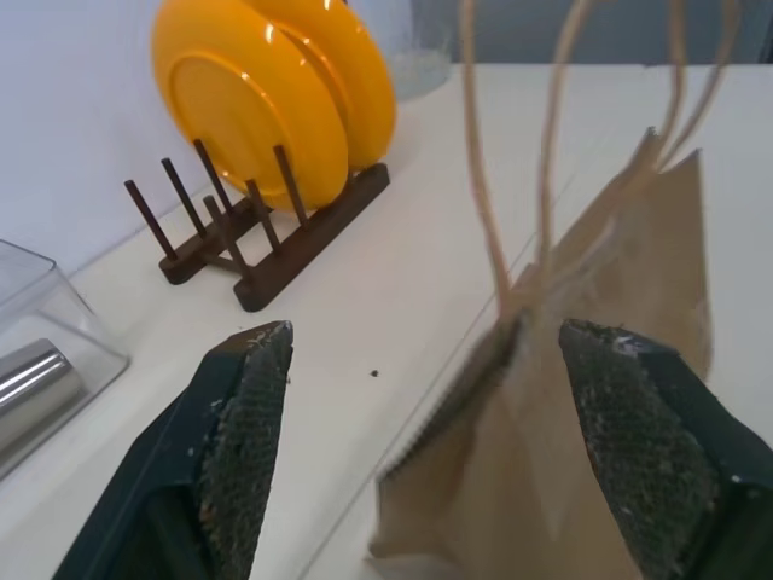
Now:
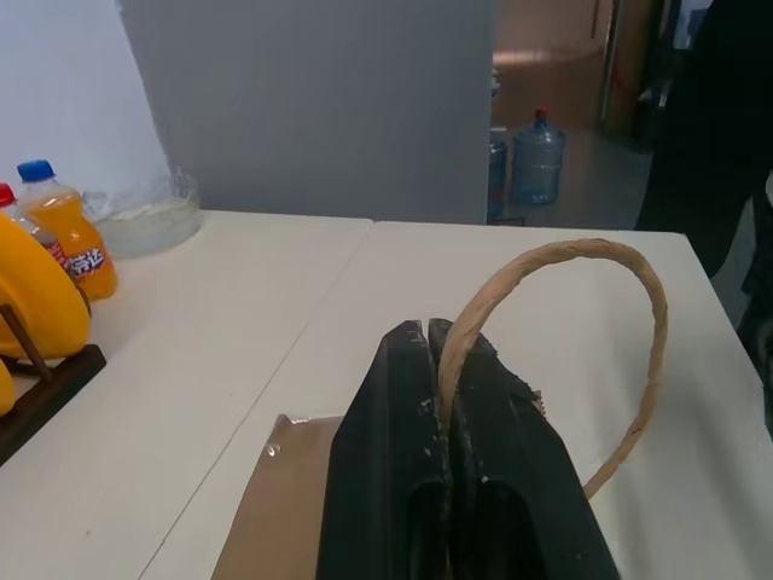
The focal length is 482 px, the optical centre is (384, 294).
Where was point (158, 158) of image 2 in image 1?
[403, 13]
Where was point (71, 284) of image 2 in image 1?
[381, 94]
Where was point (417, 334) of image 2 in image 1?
on the gripper
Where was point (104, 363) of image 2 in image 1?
[388, 181]
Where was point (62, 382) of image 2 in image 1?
[362, 189]
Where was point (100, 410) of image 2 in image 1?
[395, 215]
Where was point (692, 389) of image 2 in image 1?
out of view
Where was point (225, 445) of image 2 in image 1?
[518, 249]
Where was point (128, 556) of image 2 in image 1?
[450, 318]
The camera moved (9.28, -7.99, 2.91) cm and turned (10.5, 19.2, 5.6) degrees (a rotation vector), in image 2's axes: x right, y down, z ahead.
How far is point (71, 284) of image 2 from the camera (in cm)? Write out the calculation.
Same point in image 1: (381, 94)
Lens distortion: small
Corrected for the turn = (381, 94) rotated by (-10.5, -19.2, -5.6) degrees = (202, 192)
Disparity in x = 202 − 71 = 131 px
Pixels from centre = 202 − 384 = -182 px
Depth = (focal length × move right − pixels from centre × move ahead) ÷ disparity = (482 × 9.28 − (-182) × 2.91) ÷ 131 = (4472.96 − (-529.62)) ÷ 131 = 5002.58 ÷ 131 = 38.2 cm
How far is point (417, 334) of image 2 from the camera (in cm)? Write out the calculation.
Same point in image 1: it moves with the camera, so can't triangulate
Estimated depth ≈ 8.1 cm
